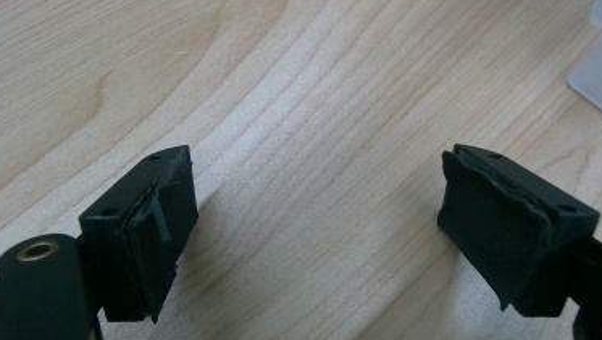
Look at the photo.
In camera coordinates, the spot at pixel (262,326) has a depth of 89 millimetres.
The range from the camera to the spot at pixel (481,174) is 72 millimetres.
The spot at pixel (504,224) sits 66 millimetres from the camera.
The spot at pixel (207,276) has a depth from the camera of 94 millimetres.
